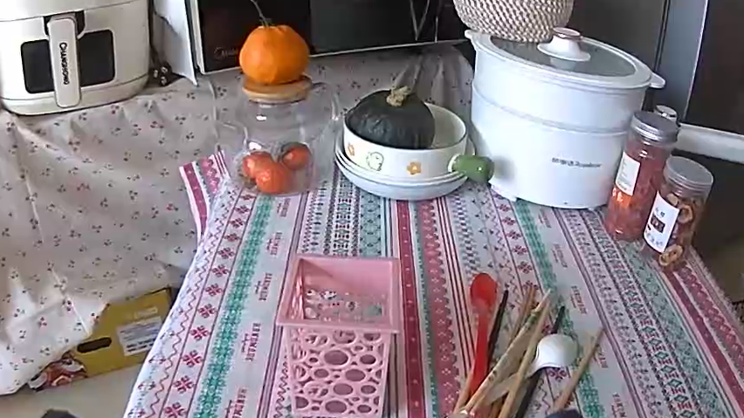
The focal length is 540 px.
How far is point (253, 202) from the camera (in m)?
0.626
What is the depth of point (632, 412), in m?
0.368
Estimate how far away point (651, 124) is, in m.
0.476
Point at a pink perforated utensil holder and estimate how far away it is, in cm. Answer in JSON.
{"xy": [330, 367], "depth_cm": 35.4}
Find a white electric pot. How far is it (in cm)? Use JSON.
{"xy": [553, 107], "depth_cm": 51.7}
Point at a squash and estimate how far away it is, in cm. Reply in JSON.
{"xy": [393, 119], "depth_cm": 58.6}
